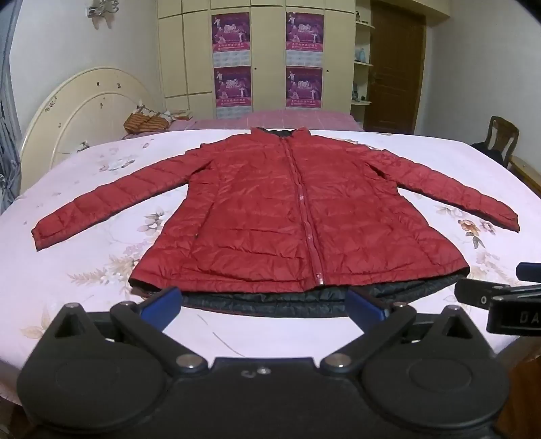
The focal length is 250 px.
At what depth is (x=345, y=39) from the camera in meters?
1.984

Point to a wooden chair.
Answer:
[500,142]

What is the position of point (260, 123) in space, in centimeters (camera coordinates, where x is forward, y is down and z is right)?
(182.1, -80.0, -3.6)

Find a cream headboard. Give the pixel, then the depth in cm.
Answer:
(84,108), 115.0 cm

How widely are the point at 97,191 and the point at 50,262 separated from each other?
0.222 meters

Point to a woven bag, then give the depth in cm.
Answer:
(143, 119), 172.6 cm

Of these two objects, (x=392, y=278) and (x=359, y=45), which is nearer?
(x=392, y=278)

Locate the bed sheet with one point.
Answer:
(113, 236)

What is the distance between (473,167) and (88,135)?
6.476 feet

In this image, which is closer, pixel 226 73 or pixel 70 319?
pixel 70 319

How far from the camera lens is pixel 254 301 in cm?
28.2

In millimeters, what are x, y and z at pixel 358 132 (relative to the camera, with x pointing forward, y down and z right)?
(840, -350, 340)

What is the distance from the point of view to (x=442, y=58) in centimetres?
204.6

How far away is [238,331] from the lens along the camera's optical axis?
10.17 inches

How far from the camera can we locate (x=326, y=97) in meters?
2.431

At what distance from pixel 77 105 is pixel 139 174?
1.154m

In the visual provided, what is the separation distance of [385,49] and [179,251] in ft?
11.184

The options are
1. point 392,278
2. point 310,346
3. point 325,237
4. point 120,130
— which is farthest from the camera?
point 120,130

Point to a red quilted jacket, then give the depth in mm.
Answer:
[287, 209], 415 mm

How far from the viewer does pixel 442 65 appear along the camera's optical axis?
208.9cm

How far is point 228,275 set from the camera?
301 mm

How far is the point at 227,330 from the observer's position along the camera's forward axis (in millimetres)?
259
